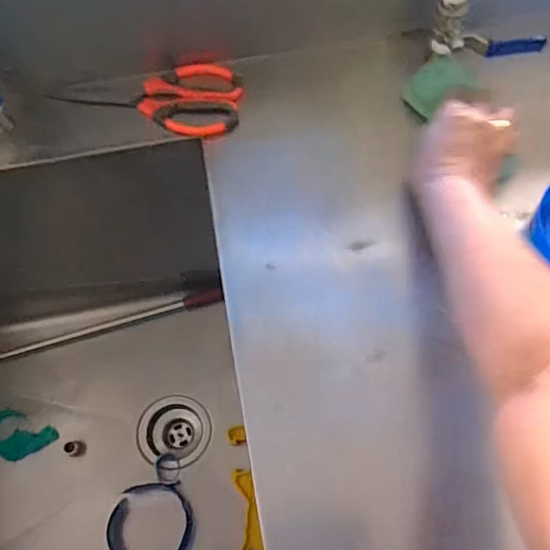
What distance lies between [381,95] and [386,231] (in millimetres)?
205

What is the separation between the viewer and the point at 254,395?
1.536 feet

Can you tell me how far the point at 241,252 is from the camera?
524 mm

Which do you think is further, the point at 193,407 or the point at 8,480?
the point at 8,480

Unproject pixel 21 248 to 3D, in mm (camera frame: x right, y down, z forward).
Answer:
(-463, -40, 1061)

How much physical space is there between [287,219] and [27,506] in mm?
783

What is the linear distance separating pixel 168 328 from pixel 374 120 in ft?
2.268

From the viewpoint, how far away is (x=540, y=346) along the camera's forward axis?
0.303 metres

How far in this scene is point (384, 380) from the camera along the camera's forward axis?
481 mm

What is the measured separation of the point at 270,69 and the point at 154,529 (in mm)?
629

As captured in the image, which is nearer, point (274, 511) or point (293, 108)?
point (274, 511)

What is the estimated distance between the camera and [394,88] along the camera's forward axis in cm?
63.7

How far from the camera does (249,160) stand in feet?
1.827

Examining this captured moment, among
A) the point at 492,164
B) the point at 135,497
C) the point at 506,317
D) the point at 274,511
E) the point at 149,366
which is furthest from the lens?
the point at 149,366

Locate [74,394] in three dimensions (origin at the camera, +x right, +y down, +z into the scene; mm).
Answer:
(-388, 243, 1081)

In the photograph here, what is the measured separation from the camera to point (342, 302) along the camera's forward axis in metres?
0.504

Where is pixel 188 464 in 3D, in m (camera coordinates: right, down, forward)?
(-0.129, 0.295, 0.818)

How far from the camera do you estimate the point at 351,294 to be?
19.94 inches

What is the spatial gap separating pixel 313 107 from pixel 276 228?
187 mm

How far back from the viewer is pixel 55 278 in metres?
1.101

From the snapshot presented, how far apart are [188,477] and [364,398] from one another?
44.5 cm

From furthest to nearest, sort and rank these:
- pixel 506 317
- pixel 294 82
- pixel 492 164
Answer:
pixel 294 82 > pixel 492 164 > pixel 506 317
